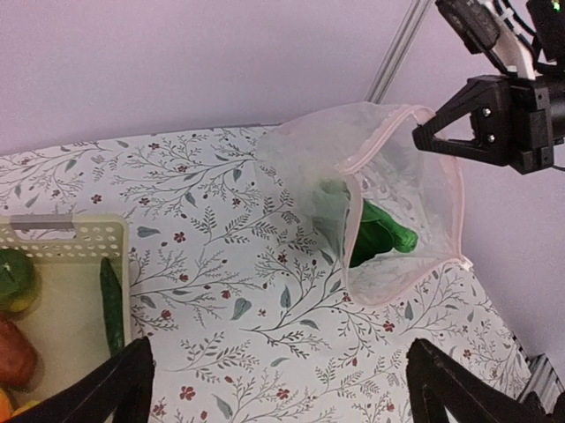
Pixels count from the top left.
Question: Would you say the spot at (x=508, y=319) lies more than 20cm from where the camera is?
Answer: Yes.

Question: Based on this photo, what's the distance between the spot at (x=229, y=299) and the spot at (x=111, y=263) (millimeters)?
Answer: 151mm.

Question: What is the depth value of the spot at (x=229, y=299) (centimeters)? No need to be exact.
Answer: 35cm.

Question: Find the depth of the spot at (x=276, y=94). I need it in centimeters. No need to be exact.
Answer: 59cm.

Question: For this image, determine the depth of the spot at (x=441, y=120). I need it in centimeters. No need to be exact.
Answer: 20cm.

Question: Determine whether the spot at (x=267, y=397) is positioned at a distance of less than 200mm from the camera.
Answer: No.

